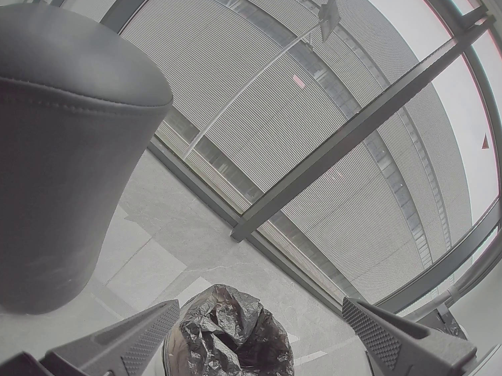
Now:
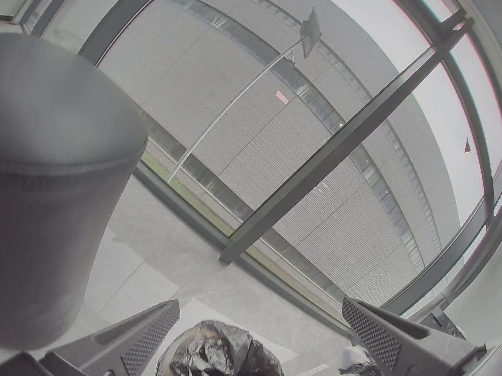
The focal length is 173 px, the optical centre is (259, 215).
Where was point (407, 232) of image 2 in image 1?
[418, 227]
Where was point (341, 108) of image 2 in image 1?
[359, 95]
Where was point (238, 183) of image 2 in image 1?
[252, 165]
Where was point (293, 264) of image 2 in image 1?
[301, 248]
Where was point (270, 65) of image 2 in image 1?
[286, 48]
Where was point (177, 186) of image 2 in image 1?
[191, 165]
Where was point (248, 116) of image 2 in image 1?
[265, 98]
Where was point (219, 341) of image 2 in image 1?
[230, 306]
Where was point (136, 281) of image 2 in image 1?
[149, 252]
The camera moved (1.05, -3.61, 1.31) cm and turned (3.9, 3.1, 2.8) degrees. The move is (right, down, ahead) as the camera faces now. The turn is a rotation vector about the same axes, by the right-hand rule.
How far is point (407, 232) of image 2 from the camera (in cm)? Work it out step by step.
Same point in image 1: (418, 227)
Lens distortion: too large to triangulate
Estimated depth ≈ 98.4 cm
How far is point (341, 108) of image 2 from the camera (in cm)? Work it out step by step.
Same point in image 1: (359, 95)
Lens distortion: too large to triangulate
Estimated depth ≈ 73.0 cm
